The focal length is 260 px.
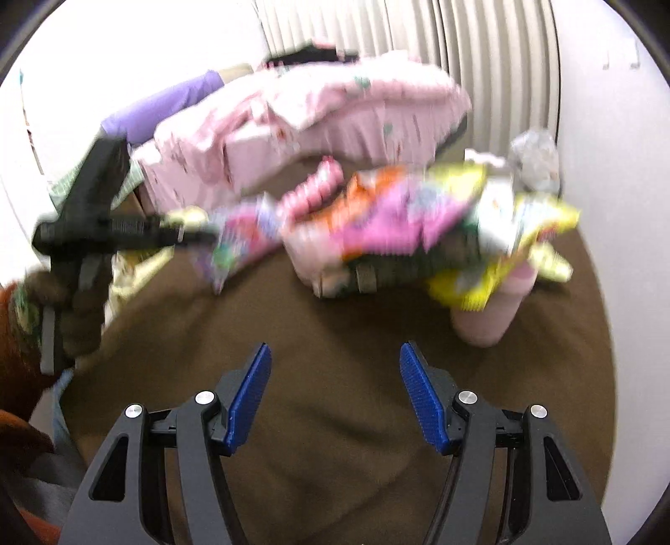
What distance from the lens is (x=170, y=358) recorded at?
195mm

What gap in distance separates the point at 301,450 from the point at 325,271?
0.455 ft

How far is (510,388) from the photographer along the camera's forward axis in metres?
0.15

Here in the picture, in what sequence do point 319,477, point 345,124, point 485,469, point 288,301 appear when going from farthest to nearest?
point 345,124 > point 288,301 > point 319,477 > point 485,469

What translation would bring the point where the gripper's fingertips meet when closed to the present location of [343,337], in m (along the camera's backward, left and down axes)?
(-0.070, -0.005, 0.007)

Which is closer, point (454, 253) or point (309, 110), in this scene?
point (454, 253)

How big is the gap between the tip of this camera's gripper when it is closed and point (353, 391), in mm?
56

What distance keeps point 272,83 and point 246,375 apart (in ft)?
2.72

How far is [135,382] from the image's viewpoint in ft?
0.58

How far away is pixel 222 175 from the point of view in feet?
2.28

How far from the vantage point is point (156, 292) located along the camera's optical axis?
256mm

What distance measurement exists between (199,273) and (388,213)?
22.5 centimetres

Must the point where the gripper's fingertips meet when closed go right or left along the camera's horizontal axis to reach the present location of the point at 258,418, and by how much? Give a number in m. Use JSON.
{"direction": "left", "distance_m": 0.055}

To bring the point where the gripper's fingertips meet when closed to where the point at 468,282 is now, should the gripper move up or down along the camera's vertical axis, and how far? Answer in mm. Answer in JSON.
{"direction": "up", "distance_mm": 36}

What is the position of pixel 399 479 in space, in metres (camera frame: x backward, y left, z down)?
(-0.121, -0.039, 0.121)

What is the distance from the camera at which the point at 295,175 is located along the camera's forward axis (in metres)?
0.41

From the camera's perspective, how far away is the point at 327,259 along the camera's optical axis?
171mm

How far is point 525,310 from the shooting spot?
19.3 cm

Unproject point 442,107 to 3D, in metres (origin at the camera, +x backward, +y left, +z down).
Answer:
(-0.802, -0.431, -0.698)

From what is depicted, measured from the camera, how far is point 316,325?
0.21m

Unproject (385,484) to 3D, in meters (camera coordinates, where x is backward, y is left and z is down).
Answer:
(-0.121, -0.031, 0.123)

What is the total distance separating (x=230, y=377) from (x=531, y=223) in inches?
7.07

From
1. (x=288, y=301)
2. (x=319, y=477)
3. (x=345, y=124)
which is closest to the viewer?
(x=319, y=477)

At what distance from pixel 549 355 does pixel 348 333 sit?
0.18 m

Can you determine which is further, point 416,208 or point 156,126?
point 156,126

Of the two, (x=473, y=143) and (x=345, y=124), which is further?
(x=473, y=143)

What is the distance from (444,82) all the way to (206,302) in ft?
3.23
